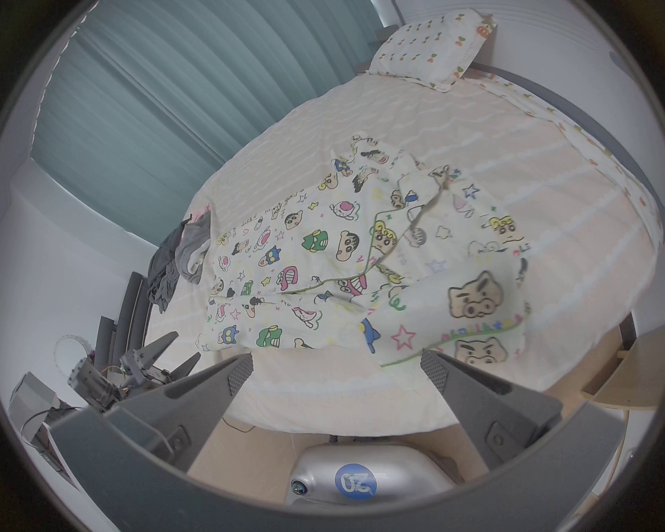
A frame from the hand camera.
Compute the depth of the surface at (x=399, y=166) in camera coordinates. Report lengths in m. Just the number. 0.278
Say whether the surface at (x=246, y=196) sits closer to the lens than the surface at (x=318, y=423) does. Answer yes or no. No
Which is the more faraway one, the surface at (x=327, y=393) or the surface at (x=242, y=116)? surface at (x=242, y=116)
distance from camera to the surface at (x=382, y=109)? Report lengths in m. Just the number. 0.425
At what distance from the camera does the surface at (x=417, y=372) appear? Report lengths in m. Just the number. 0.166
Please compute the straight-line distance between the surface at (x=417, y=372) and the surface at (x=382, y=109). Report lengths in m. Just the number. 0.648
